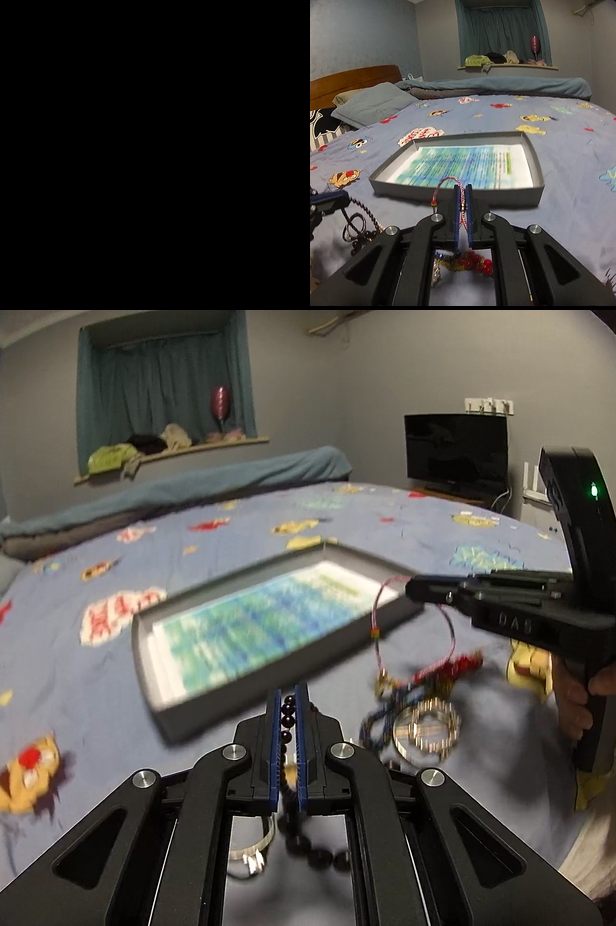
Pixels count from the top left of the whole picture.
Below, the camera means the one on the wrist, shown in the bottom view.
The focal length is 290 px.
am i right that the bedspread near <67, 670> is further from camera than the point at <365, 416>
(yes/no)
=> No.
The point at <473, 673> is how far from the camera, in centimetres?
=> It's 21.9 centimetres away.
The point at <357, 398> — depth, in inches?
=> Its depth is about 75.5 inches.
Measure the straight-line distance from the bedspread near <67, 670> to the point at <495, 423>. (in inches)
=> About 70.1 inches apart.
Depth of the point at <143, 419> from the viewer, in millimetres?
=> I'd say 1941 millimetres.
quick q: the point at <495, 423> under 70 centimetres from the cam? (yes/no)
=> No.
